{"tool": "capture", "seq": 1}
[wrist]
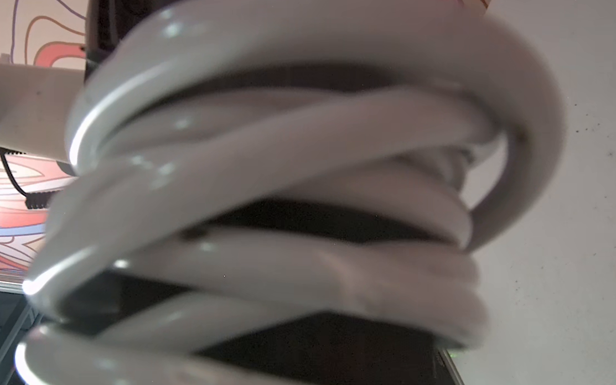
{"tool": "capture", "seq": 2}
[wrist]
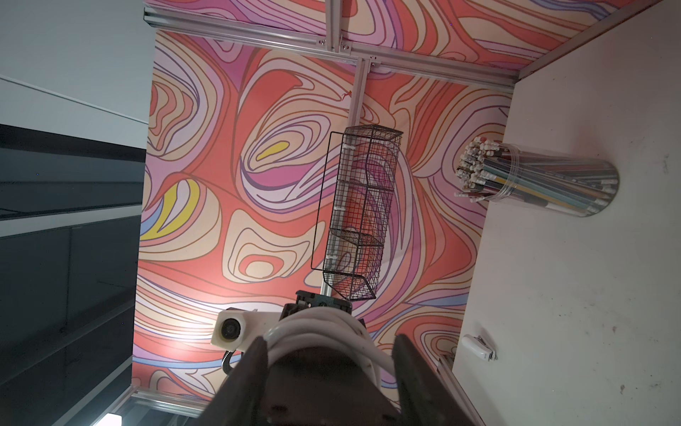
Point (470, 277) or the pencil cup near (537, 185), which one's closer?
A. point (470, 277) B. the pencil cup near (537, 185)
B.
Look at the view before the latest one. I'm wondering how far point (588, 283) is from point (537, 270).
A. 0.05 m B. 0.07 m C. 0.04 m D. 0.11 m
A.
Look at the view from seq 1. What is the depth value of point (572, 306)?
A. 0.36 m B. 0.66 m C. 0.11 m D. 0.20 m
A.
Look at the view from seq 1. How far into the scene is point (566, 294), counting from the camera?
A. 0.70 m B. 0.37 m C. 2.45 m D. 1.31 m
B.
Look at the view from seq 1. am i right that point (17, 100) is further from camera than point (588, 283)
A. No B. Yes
A.
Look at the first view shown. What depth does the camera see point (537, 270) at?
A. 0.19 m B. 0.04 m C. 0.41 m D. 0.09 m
C.
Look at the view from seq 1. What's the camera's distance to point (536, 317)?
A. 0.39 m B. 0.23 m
A.
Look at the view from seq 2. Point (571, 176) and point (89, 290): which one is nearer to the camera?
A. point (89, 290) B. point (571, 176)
B.
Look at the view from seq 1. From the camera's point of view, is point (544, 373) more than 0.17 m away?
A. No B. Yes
B.
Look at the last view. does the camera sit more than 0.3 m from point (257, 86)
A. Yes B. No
A.
